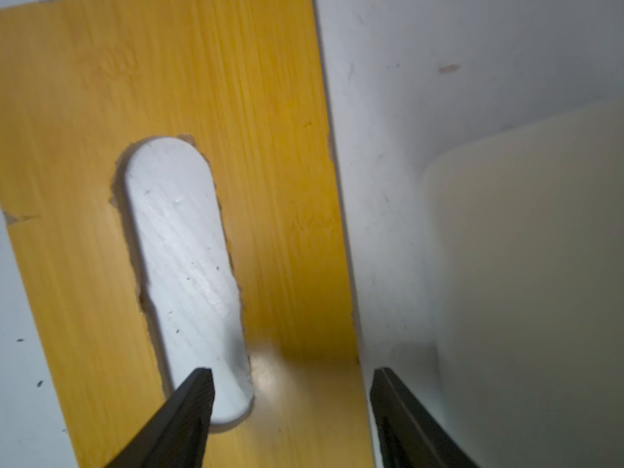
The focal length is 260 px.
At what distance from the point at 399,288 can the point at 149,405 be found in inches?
4.43

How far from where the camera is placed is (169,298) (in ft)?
0.33

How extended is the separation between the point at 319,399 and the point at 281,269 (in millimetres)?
54

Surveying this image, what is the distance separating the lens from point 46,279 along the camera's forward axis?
9.4 centimetres

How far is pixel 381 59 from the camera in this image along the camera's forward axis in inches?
3.73

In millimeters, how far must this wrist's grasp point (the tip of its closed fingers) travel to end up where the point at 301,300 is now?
27

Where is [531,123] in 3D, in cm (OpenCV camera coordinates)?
(7.9, -3.7, 10.2)

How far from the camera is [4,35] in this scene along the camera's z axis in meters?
0.08

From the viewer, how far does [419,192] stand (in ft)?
0.34

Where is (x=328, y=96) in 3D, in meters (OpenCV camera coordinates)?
(0.005, -0.046, 0.095)

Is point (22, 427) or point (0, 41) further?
point (22, 427)

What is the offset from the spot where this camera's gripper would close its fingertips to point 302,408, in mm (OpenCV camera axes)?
(3, 18, 15)

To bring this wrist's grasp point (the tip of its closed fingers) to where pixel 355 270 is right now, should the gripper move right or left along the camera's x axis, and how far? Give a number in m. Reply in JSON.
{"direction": "right", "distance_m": 0.024}

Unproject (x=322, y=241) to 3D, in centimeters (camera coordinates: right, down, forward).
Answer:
(0.3, 0.2, 10.2)

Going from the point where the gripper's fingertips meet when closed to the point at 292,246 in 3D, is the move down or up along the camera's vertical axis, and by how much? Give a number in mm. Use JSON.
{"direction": "up", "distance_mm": 45}

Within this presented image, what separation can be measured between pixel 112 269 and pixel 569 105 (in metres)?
0.18

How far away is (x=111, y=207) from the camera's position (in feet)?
0.31

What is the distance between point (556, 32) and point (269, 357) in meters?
0.15

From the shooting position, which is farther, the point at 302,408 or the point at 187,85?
the point at 302,408

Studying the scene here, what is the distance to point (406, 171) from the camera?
3.98 inches

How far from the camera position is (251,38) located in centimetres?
9.0

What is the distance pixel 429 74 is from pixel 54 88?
0.440 feet

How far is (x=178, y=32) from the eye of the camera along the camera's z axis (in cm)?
8.7
